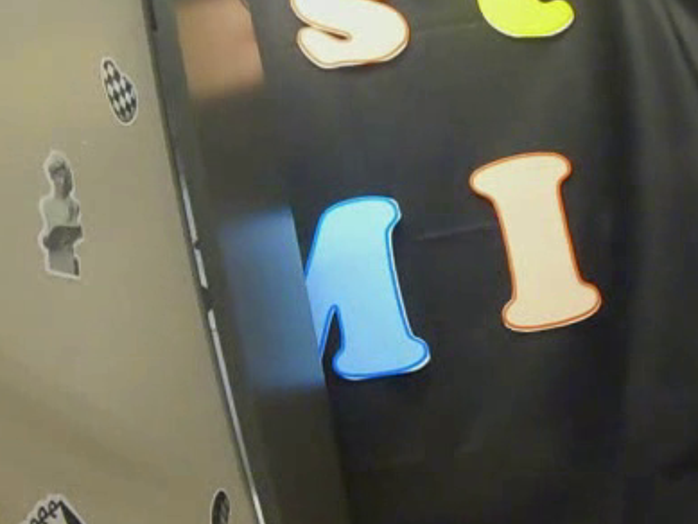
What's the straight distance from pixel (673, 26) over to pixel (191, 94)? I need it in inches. ~34.6 in
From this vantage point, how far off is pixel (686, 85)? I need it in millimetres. ~804 mm
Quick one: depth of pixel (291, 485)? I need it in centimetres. ~44.0 cm
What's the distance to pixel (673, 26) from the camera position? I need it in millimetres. ~813 mm
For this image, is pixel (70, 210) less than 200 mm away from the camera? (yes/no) no
